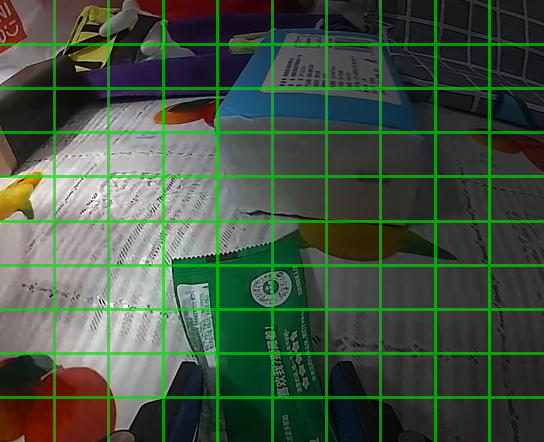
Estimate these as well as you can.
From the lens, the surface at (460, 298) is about 5.4 inches away.
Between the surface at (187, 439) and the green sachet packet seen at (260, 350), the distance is 1.8 inches.
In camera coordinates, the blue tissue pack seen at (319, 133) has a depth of 5.7 inches.
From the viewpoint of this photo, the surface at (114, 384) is 4.6 inches away.
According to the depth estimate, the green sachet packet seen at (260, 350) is 4.8 inches from the camera.
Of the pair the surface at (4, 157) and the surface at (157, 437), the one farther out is the surface at (4, 157).
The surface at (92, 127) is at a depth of 11.3 inches.
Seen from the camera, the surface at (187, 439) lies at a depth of 3.2 inches.
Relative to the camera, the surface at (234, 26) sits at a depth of 17.1 inches.
